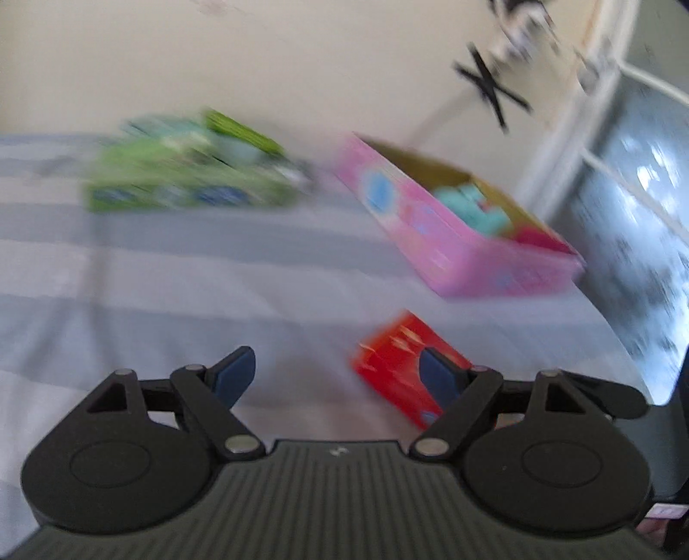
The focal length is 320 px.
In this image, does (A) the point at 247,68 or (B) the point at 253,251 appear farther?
(A) the point at 247,68

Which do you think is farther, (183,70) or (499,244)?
(183,70)

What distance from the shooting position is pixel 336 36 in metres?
0.373

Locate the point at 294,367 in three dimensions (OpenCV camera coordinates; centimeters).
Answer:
(-2.3, 5.0, 17.5)

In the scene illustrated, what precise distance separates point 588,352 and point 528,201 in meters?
0.473

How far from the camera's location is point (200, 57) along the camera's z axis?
340 millimetres

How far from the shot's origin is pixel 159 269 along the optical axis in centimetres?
19.6

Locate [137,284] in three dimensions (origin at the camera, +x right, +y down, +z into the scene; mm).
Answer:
(-127, 4, 178)

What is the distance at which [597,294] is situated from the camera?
51.1 centimetres

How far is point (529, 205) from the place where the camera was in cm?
66.4

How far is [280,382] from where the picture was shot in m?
0.163

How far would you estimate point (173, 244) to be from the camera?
0.220m

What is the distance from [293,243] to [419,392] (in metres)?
0.169

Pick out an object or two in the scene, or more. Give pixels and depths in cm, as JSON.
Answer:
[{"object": "pack", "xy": [398, 372], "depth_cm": 16.9}]

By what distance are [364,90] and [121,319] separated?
46.5 centimetres

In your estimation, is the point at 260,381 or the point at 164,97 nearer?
the point at 260,381

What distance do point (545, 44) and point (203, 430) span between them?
0.794 metres

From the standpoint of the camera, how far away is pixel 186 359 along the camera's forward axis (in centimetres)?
15.3
